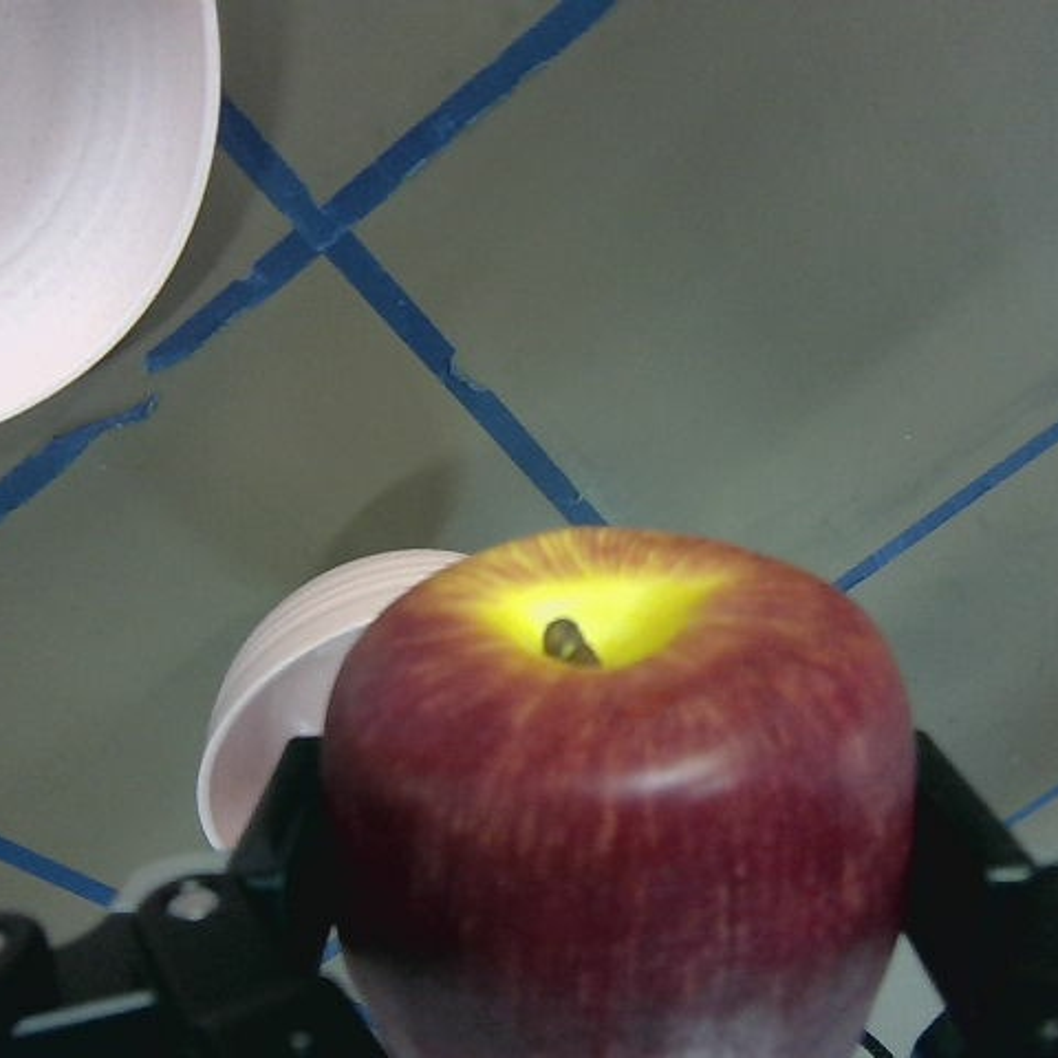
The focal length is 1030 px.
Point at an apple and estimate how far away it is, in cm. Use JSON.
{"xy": [616, 759], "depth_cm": 10.4}
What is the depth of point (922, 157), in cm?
31.3
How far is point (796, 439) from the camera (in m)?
0.361
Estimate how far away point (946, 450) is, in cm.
38.3
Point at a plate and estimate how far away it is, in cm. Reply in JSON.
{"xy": [9, 159], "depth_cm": 24.4}
